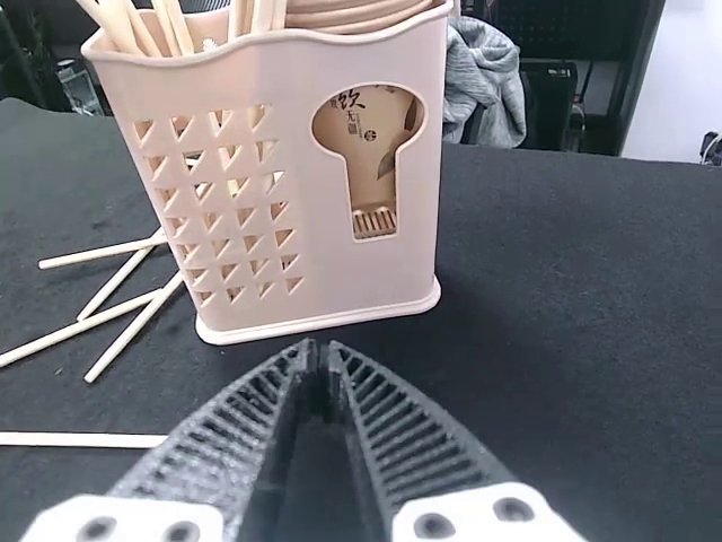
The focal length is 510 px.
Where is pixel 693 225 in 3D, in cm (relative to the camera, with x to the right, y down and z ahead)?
(21.5, -2.5, 32.6)

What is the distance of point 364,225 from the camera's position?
260 millimetres

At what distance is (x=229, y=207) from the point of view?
23.5 centimetres

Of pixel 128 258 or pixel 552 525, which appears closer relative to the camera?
pixel 552 525

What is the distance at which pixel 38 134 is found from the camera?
507mm

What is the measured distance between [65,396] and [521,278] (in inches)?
9.92

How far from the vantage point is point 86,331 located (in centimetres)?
28.9

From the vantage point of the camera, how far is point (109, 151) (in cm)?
46.4

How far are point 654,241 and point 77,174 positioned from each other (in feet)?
1.448

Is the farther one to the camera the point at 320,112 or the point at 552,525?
the point at 320,112

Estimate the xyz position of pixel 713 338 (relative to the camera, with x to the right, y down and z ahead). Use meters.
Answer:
(0.181, 0.037, 0.259)

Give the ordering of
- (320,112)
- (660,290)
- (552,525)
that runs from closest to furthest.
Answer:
(552,525) < (320,112) < (660,290)

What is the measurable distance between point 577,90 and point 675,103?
23.9cm

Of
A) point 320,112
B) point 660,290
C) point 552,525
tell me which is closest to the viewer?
point 552,525

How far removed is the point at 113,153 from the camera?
0.463 m

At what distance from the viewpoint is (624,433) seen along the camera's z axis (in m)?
0.225

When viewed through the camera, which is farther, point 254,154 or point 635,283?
point 635,283

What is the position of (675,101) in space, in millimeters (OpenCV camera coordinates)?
(802, -410, 1285)

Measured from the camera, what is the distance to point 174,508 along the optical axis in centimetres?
7.6

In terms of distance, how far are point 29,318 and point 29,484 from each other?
0.377ft

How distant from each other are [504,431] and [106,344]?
0.210m

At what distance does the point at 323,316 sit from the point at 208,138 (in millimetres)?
118

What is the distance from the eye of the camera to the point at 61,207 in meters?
0.397
